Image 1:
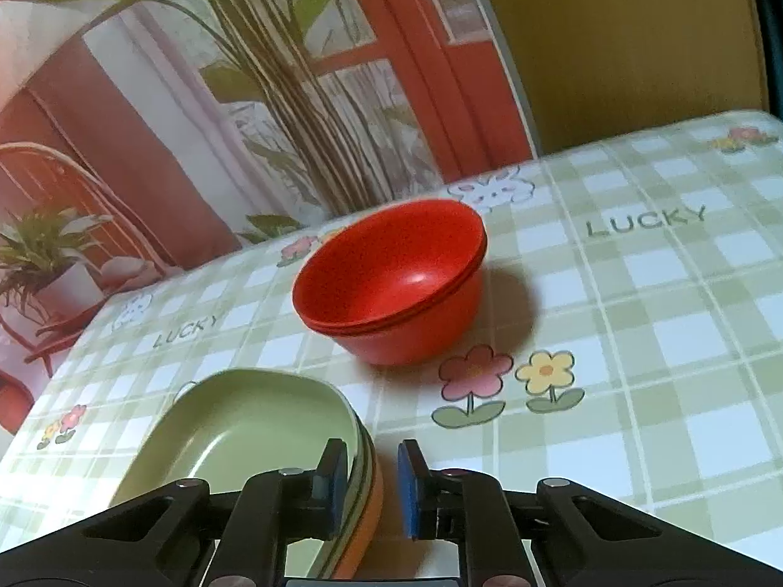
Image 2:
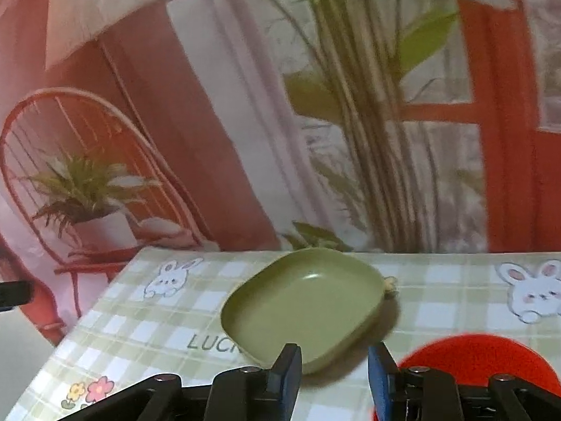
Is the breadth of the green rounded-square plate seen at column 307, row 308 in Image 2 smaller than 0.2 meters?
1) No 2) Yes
2
